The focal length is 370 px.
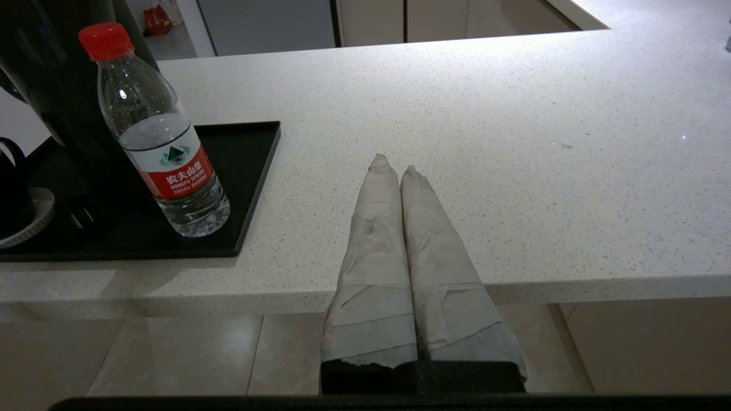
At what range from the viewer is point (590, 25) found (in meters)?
0.810

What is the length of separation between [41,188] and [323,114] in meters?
0.372

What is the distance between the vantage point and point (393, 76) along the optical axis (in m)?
0.652

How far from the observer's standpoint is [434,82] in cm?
62.3

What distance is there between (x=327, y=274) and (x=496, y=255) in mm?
164

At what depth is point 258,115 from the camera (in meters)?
0.582

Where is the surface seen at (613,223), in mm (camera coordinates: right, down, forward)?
(252, 17, 378)

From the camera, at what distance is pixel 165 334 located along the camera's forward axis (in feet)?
3.981

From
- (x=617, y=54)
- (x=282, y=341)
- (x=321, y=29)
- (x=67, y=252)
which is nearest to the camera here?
(x=67, y=252)

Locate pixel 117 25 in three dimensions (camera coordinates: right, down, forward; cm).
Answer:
(-19.4, -14.0, 28.0)

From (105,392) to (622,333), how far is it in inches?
56.98

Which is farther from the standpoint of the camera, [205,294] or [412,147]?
[412,147]

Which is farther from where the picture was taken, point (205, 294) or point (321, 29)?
point (321, 29)

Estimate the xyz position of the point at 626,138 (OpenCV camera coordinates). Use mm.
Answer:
(335, -89, 477)

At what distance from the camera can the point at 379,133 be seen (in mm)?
520

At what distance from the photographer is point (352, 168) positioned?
468mm

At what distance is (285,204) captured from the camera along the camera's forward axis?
16.85 inches

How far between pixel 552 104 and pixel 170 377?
125.1 cm

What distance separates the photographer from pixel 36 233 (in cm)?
41.2

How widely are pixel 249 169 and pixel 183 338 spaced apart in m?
0.984

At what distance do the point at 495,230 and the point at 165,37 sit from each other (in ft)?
13.862

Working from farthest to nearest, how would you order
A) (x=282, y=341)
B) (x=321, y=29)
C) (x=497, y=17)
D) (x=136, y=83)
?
(x=321, y=29), (x=497, y=17), (x=282, y=341), (x=136, y=83)
